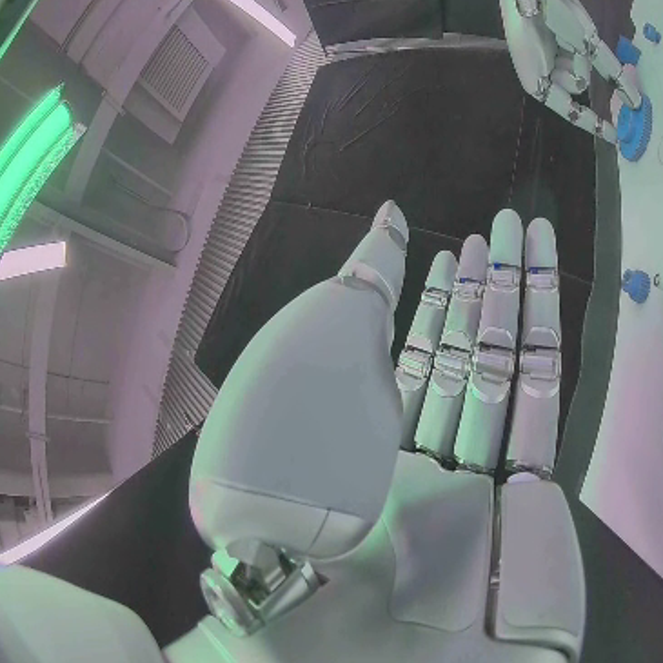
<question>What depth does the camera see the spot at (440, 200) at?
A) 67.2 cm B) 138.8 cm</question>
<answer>A</answer>
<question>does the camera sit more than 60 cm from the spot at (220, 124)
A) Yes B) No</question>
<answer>A</answer>
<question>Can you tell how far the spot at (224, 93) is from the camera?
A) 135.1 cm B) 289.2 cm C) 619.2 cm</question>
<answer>A</answer>
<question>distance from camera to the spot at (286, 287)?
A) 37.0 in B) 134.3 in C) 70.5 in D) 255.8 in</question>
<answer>A</answer>
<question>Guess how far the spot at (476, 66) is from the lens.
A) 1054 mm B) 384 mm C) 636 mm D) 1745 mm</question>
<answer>C</answer>
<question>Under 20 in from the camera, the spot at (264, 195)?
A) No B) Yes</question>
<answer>A</answer>
